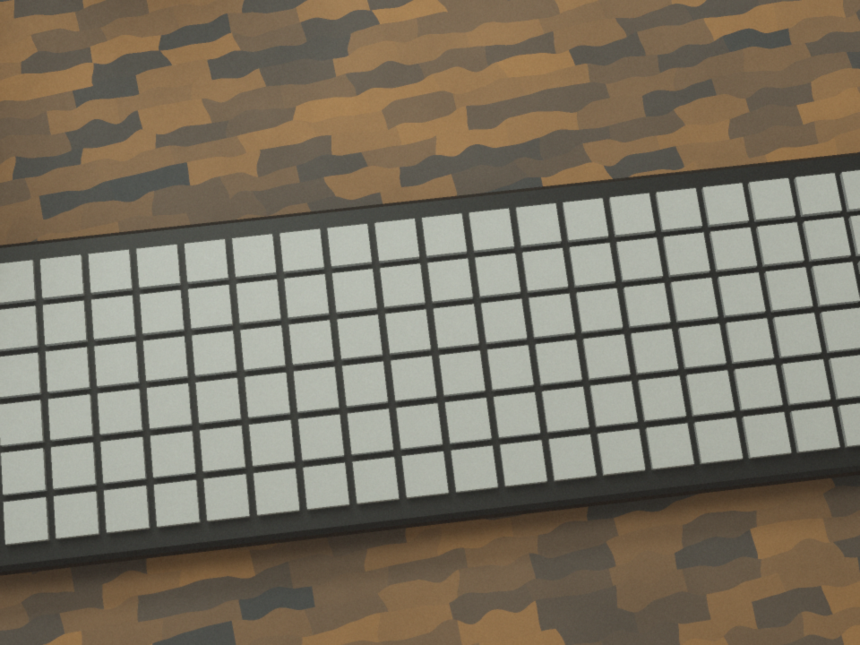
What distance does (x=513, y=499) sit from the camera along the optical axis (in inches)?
23.72

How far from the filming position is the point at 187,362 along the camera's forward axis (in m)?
0.61

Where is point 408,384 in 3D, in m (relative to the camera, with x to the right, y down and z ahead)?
(-0.008, 0.024, 0.611)

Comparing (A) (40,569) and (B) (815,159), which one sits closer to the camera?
(A) (40,569)

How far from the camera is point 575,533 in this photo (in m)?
0.61

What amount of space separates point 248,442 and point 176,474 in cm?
3.0

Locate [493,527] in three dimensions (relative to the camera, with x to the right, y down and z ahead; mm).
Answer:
(25, 80, 614)

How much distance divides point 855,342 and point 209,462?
25.6cm

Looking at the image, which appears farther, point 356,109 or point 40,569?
point 356,109

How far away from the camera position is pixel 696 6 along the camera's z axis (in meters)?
0.67

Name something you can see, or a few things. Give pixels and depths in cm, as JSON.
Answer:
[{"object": "keyboard", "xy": [428, 362], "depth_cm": 61.3}]

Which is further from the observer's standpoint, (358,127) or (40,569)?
(358,127)

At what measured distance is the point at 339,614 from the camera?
60.4 cm

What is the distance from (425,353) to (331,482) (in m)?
0.06

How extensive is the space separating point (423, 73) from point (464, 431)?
159 millimetres

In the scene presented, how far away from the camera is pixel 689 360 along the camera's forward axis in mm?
615

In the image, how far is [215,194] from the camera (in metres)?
0.65

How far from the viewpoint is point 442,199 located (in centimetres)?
63.5
